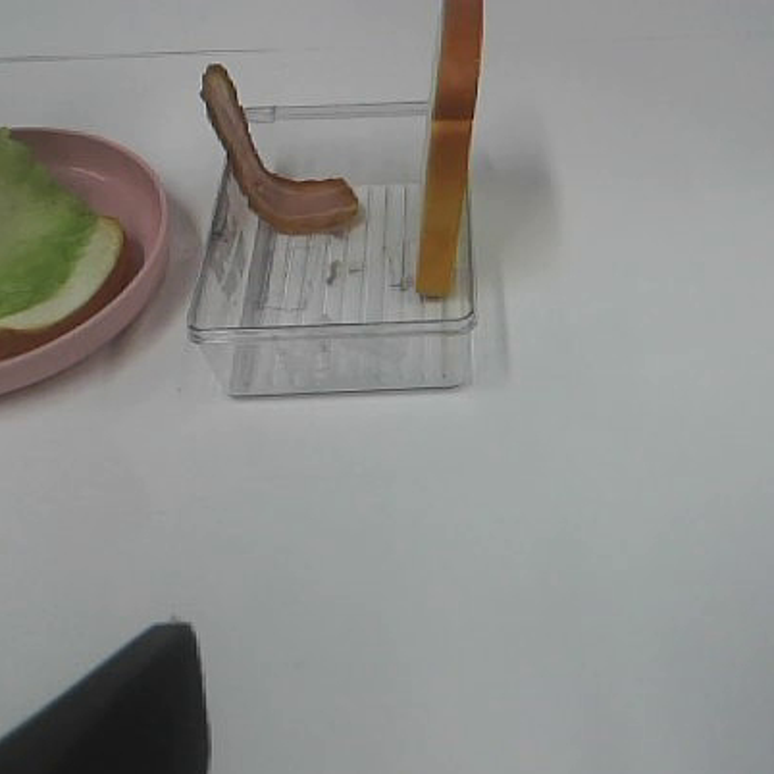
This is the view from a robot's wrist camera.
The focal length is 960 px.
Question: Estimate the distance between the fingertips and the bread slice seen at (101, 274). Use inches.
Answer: 17.3 in

